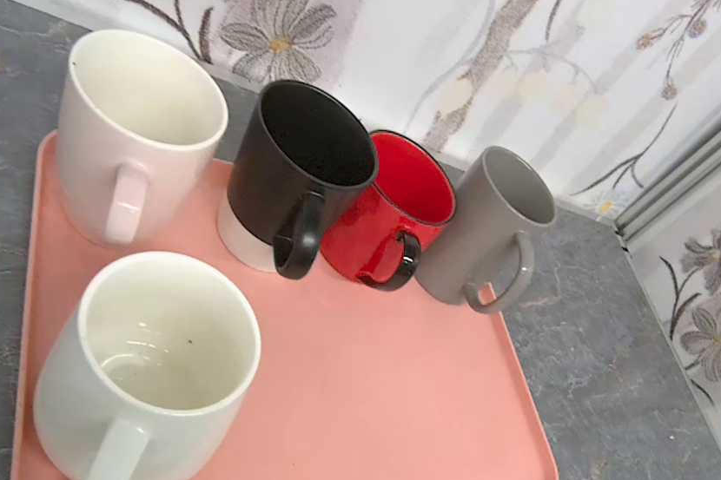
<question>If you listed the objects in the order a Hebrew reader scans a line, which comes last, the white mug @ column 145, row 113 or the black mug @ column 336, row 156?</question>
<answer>the white mug</answer>
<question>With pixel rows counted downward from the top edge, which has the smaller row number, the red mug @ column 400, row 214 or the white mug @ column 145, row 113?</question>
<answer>the white mug</answer>
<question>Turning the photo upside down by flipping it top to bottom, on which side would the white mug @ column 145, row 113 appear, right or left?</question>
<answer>left</answer>
